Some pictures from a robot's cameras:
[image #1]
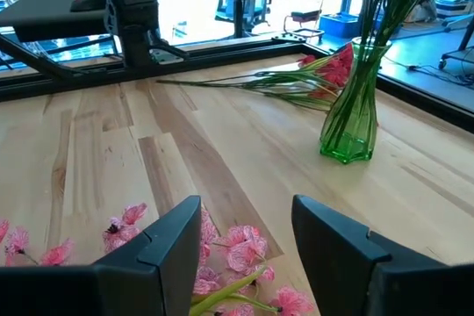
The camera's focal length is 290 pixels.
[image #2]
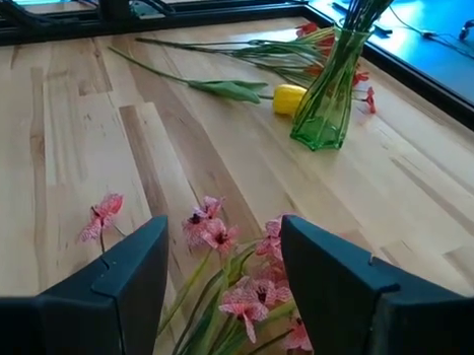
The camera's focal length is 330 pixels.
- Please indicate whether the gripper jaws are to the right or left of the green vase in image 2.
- left
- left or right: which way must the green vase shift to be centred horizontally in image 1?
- left
